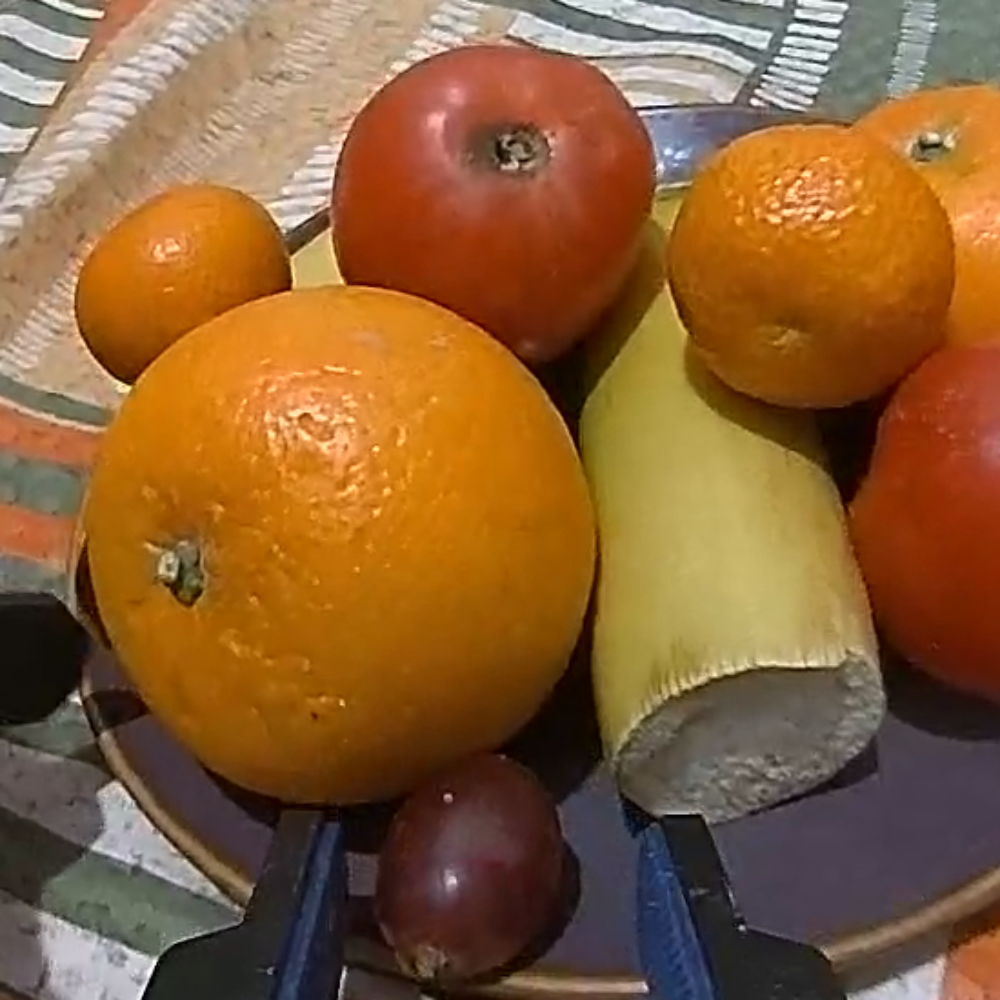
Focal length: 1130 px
[request] Find the true width of the big orange at (337,519).
[1] 6.2 centimetres
[2] 3.7 centimetres
[reply] 1
[request] how far away is the dark round plate at (964,806) from the camera in this shot
[1] 12.6 centimetres
[2] 6.1 centimetres
[reply] 1
[request] Taking depth into account, what's the distance between the dark round plate at (964,806) and the big orange at (337,519)?
[1] 4.3 centimetres
[2] 8.2 centimetres
[3] 2.2 centimetres
[reply] 2
[request] Where along the depth axis is the big orange at (337,519), counting from the camera?
[1] 11.8 centimetres
[2] 6.4 centimetres
[reply] 1
